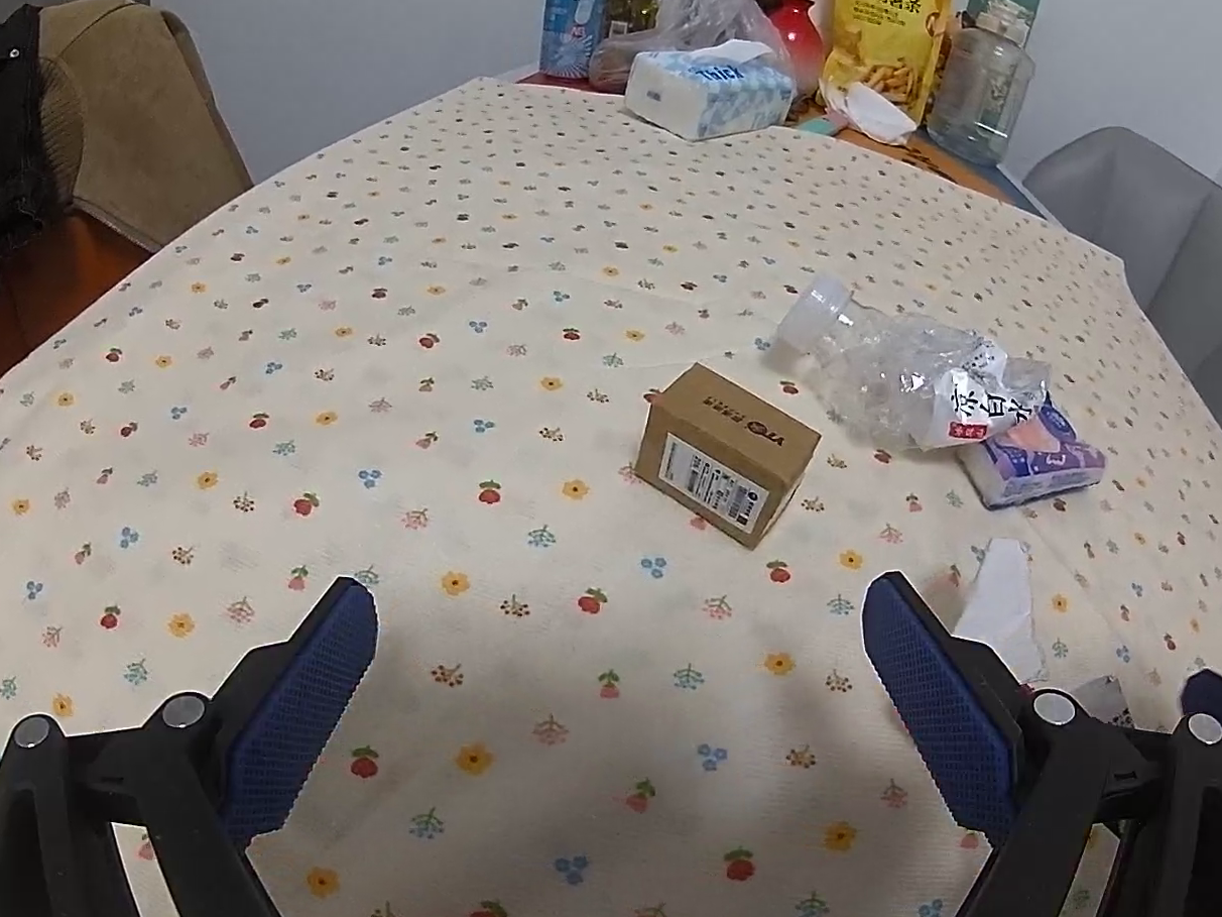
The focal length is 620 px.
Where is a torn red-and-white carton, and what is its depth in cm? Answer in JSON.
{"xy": [1004, 610], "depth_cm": 13.4}
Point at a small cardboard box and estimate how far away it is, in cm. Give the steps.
Location: (726, 454)
Opposite edges: (649, 410), (791, 495)
Apparent span = √((791 − 649)² + (495 − 410)²) = 165 px
Real span ≈ 4.7 cm
Depth = focal length × real span / apparent span = 620 × 4.7 / 165 = 17.7 cm
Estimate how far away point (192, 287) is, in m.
0.240
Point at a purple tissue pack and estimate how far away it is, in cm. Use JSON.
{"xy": [1033, 459], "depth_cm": 19.8}
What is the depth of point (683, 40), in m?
0.574
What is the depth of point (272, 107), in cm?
114.7
